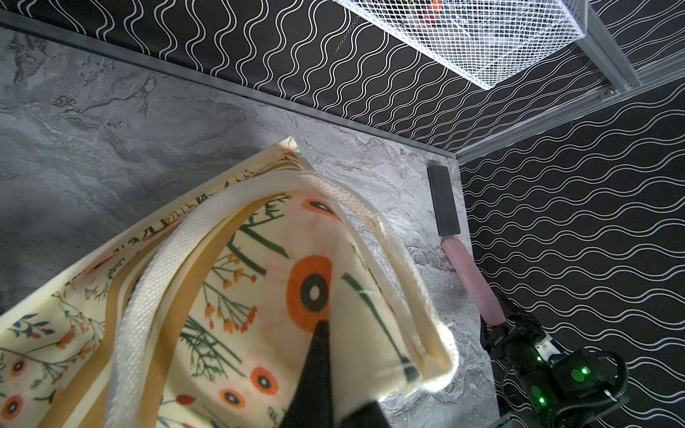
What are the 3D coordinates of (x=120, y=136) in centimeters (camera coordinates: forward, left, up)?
(35.5, 32.4, 9.4)

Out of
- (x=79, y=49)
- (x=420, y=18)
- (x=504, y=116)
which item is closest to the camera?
(x=420, y=18)

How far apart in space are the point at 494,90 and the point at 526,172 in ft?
0.914

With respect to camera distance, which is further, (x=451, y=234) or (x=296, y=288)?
(x=451, y=234)

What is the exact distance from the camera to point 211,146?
1.373 feet

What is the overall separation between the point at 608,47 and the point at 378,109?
0.432 m

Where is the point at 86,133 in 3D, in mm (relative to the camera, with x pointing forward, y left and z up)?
(336, 354, 92)

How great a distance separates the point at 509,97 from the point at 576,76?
12.5 centimetres

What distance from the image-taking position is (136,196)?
13.81 inches

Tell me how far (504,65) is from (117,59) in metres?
0.570

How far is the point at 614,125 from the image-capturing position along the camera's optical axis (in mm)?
557

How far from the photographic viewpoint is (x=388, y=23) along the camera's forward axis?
0.245 metres

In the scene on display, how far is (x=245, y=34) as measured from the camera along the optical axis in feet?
1.317

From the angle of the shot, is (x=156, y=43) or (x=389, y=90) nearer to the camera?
(x=156, y=43)

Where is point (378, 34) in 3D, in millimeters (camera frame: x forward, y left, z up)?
(419, -71, 278)

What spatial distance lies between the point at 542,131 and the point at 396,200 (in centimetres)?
46.7

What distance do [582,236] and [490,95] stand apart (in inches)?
15.50

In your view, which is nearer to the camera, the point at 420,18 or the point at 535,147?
the point at 420,18

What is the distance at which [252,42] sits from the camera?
0.415 m

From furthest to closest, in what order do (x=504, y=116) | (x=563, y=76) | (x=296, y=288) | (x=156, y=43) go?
(x=504, y=116)
(x=563, y=76)
(x=156, y=43)
(x=296, y=288)

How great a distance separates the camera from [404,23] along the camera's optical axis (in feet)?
0.813

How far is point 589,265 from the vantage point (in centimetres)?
56.9

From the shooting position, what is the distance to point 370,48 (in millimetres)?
443
